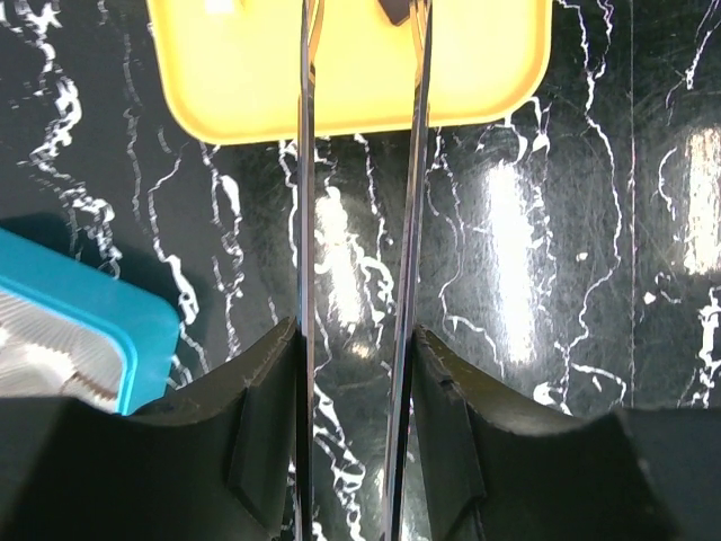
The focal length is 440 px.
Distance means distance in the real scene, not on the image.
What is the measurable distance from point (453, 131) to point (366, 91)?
5.6 cm

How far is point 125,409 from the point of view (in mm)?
295

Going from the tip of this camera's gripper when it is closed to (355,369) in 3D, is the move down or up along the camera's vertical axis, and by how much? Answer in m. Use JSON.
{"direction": "down", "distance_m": 0.048}

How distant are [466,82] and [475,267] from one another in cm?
10.9

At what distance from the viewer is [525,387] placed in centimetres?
29.8

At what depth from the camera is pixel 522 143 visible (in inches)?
9.98

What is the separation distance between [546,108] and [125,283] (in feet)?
1.009

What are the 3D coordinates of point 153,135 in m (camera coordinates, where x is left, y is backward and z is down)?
(0.138, -0.289, -0.092)

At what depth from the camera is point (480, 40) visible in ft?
0.778

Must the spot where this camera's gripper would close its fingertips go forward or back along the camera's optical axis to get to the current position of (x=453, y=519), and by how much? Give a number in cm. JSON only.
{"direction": "back", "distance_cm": 6.6}

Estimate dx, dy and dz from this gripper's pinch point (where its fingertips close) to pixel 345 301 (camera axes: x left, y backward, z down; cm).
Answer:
(1.0, -15.2, -0.1)

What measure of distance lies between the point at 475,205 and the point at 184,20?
20.7cm

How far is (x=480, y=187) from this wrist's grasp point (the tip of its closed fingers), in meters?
0.154

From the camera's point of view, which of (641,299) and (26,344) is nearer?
(641,299)

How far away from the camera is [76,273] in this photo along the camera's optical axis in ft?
1.023

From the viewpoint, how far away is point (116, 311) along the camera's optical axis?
29.0 centimetres

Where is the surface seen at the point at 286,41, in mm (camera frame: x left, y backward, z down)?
(44, -255, -136)

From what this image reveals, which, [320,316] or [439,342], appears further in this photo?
[320,316]

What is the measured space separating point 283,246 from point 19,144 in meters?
0.203

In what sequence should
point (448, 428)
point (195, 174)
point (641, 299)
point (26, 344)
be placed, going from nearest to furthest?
point (448, 428)
point (641, 299)
point (195, 174)
point (26, 344)

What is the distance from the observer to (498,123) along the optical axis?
0.253m

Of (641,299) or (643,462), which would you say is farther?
(641,299)

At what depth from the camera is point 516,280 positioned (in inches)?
10.92

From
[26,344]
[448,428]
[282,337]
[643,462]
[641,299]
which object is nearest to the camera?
[643,462]

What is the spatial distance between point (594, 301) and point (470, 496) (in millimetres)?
241

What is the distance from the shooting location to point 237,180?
0.288 m

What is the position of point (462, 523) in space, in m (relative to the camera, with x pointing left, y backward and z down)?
(-0.018, -0.077, 0.044)
